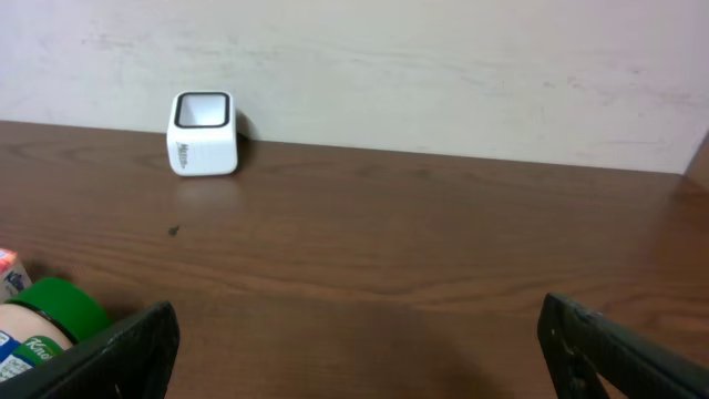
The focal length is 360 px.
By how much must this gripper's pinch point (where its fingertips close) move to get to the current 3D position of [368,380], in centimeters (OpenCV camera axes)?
(1.2, 9.6, 16.2)

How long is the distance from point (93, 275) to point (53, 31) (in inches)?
17.35

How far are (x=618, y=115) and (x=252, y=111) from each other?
577mm

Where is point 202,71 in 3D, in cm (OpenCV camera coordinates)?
(-23.2, -19.6, 55.5)

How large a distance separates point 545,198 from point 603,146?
0.179 m

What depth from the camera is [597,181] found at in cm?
56.1

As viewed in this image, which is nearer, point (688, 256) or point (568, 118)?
point (688, 256)

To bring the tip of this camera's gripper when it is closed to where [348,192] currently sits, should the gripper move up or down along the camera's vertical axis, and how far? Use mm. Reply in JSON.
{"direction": "up", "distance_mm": 42}

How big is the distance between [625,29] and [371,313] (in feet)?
1.718

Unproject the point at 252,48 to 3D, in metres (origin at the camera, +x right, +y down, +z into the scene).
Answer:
(-0.148, -0.223, 0.534)

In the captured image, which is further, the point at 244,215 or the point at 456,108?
the point at 456,108

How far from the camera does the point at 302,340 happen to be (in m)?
0.282

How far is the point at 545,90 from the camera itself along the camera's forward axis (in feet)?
1.769

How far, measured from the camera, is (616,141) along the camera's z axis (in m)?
0.573

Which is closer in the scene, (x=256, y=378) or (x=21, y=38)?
(x=256, y=378)

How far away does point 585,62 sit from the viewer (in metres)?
0.516

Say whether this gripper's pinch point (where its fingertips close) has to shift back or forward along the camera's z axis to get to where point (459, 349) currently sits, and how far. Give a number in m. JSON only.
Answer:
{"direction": "forward", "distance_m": 0.188}

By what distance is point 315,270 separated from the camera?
0.350 metres

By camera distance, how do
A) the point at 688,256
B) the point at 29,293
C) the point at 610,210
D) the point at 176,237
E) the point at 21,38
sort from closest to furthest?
the point at 29,293 → the point at 176,237 → the point at 688,256 → the point at 610,210 → the point at 21,38

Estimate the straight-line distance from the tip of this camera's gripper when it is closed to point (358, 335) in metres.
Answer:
0.209

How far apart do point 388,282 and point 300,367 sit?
0.383 feet

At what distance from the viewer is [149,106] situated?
0.589 m

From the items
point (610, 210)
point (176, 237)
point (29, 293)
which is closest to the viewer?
point (29, 293)

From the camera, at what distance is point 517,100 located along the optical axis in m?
0.549

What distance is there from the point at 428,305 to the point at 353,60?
37.4 cm

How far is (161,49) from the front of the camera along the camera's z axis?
542 millimetres

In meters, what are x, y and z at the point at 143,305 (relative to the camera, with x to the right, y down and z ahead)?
(-0.175, 0.090, 0.301)
